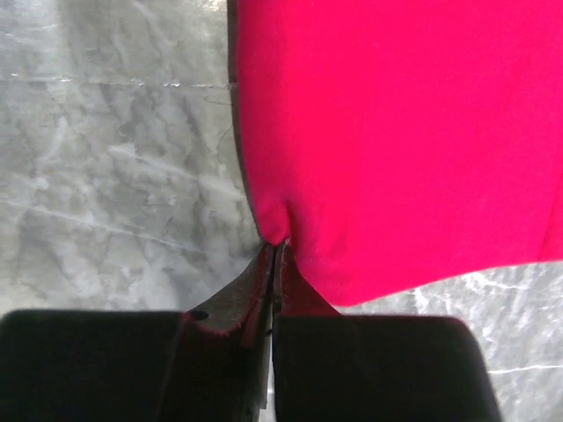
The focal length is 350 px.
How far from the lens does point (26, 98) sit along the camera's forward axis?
101 mm

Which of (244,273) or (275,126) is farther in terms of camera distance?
(275,126)

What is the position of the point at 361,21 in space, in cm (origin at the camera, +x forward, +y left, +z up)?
(12.1, -2.6, 6.6)

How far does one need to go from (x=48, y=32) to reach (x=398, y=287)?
0.592 ft

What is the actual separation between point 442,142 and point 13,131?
6.42 inches

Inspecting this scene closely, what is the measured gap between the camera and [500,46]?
0.472 feet

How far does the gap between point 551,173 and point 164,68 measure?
19.7 centimetres

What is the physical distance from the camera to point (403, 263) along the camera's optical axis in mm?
181

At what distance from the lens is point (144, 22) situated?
0.103m

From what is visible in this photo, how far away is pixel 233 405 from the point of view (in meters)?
0.060

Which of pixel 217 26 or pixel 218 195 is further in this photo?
pixel 218 195

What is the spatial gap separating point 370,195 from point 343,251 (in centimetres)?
3.0

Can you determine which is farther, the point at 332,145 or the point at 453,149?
the point at 453,149

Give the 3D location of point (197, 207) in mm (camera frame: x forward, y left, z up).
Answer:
(133, 35, 0)

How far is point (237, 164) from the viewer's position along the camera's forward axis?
0.429 ft

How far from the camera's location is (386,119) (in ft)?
0.467

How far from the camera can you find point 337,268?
0.168 metres

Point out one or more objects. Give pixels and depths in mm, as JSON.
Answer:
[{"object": "red cloth", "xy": [396, 132], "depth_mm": 147}]
